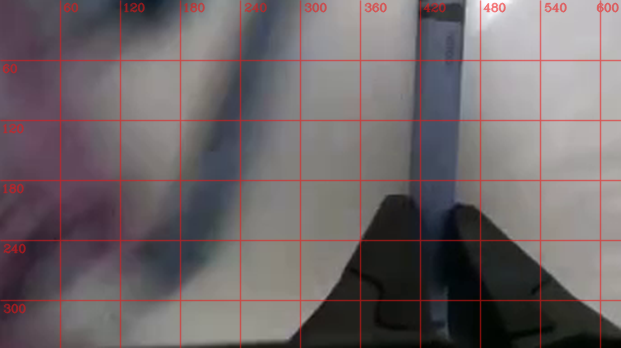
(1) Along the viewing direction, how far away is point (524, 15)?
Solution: approximately 0.127 meters
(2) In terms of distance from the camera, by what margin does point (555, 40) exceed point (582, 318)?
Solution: approximately 0.064 meters
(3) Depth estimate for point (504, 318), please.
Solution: approximately 0.064 meters
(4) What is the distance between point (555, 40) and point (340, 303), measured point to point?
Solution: approximately 0.090 meters
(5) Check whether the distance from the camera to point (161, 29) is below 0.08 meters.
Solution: no
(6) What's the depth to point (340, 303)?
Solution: approximately 0.068 meters
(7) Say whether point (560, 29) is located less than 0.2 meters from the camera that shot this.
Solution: yes
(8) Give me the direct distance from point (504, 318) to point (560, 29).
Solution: approximately 0.087 meters
